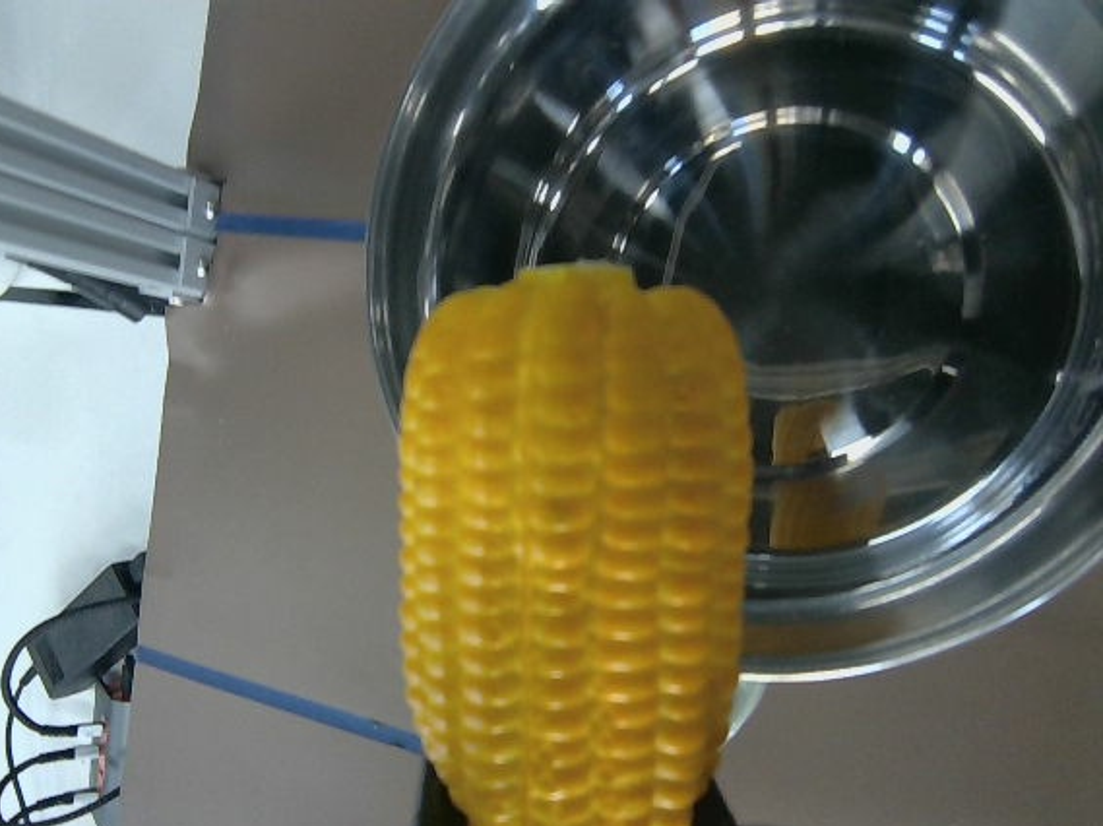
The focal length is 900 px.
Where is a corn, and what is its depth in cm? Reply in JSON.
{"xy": [574, 425], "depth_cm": 10.6}
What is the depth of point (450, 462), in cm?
11.2
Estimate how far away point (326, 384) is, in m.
0.461
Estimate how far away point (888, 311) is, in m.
0.327
